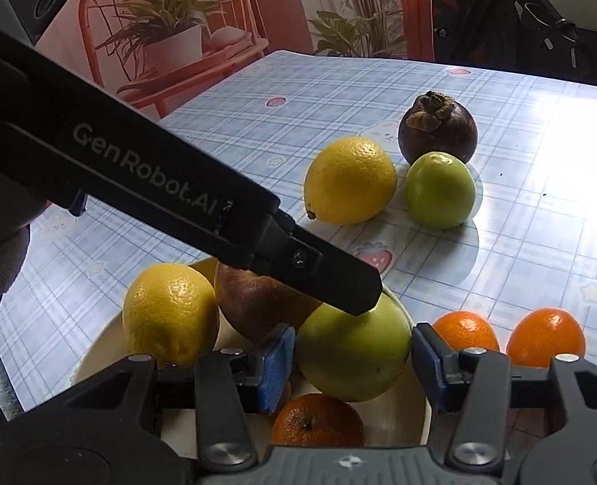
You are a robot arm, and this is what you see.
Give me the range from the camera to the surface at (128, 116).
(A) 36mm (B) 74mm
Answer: (B)
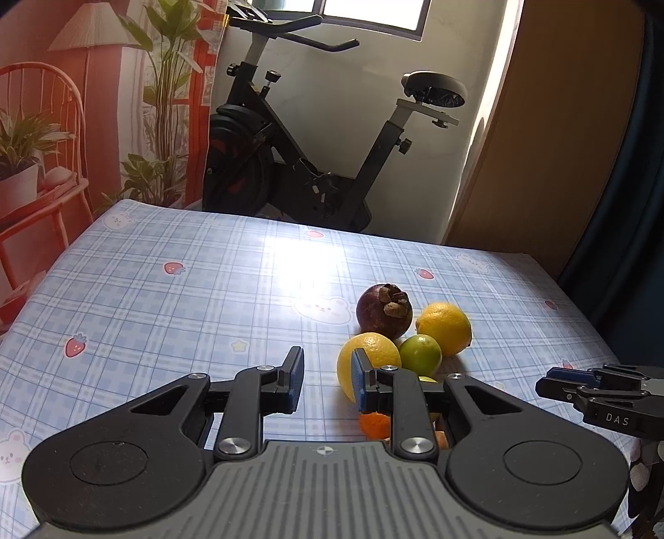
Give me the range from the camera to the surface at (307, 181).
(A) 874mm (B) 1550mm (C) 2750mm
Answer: (A)
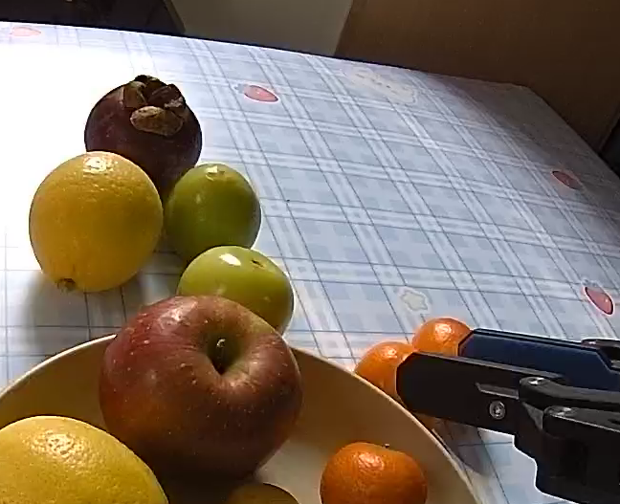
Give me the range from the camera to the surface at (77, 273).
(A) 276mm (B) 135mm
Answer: (A)
